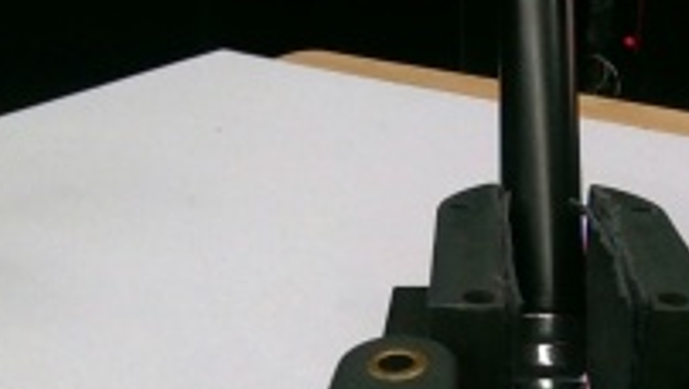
The estimated distance from the spot at pixel (x=332, y=203) to the pen @ (x=540, y=69) is 30 centimeters.
In terms of distance to the camera, between the spot at pixel (x=298, y=141) and the spot at pixel (x=571, y=325) the larger belongs to the spot at pixel (x=298, y=141).
The 3D distance between the spot at pixel (x=298, y=141) and the spot at pixel (x=605, y=83) comes to 164 centimeters.
In camera coordinates, the pen @ (x=540, y=69) has a depth of 9 centimeters.
Between the spot at pixel (x=605, y=83) and the spot at pixel (x=213, y=298), the greater distance from the camera belongs to the spot at pixel (x=605, y=83).
Looking at the spot at pixel (x=424, y=56) and the spot at pixel (x=332, y=203), the camera sits closer to the spot at pixel (x=332, y=203).
